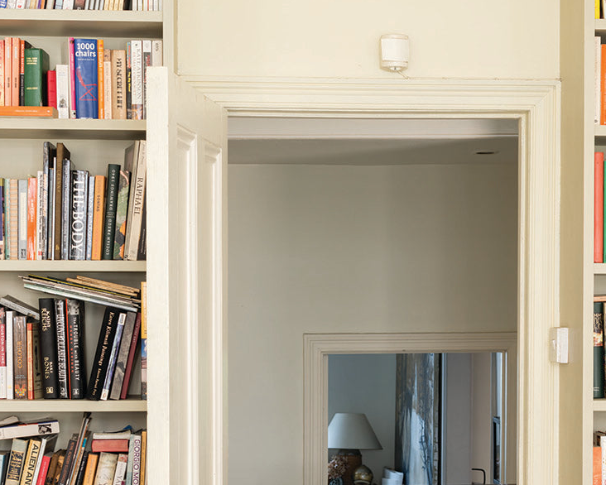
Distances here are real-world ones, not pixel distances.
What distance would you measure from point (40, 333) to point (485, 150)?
2.60 m

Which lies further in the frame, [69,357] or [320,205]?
[320,205]

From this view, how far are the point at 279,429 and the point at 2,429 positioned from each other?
104 inches

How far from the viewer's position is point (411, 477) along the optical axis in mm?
6188

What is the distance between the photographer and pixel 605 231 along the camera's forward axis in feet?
6.69

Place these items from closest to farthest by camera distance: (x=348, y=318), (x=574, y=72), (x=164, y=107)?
(x=164, y=107) < (x=574, y=72) < (x=348, y=318)

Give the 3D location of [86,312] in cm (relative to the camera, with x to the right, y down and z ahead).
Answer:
(-62, 20, 223)

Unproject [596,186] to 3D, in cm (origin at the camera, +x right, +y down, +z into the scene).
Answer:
(80, -15, 203)

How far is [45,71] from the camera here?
2160mm

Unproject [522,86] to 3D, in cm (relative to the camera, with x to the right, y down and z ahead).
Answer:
(63, -45, 217)

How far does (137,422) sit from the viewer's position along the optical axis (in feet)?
7.31

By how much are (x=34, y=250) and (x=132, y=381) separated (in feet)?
1.49

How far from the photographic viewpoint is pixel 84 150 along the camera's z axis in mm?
2247

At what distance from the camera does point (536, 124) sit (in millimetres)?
2172

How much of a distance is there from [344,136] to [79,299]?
1239 millimetres

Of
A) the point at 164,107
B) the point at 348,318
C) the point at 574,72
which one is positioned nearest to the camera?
the point at 164,107

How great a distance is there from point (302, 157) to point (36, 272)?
2.35 meters

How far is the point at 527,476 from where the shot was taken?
2.16 metres

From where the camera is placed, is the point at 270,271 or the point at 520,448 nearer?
the point at 520,448

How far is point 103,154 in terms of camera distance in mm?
2246

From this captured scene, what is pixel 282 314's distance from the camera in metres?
4.63

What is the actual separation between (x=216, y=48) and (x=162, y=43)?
0.16m

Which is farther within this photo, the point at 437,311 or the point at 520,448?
the point at 437,311
